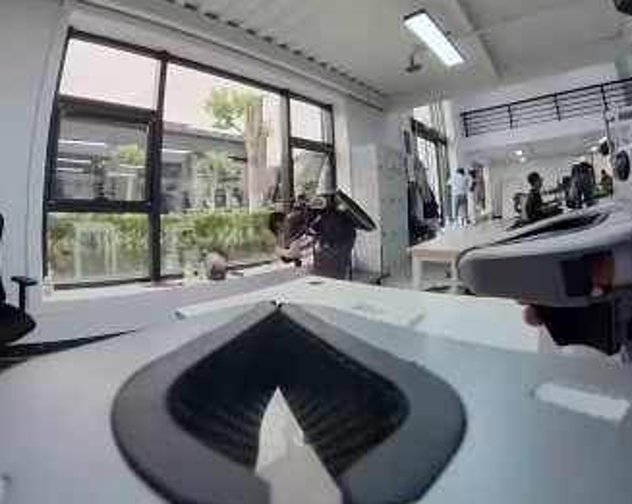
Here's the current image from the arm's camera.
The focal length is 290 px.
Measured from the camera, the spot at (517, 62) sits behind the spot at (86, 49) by 165 cm.
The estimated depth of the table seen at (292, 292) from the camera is 102 cm.
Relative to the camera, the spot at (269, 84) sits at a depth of 314 cm.
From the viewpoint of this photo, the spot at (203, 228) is 281 cm away.
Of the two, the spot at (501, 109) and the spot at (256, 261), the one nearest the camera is the spot at (256, 261).
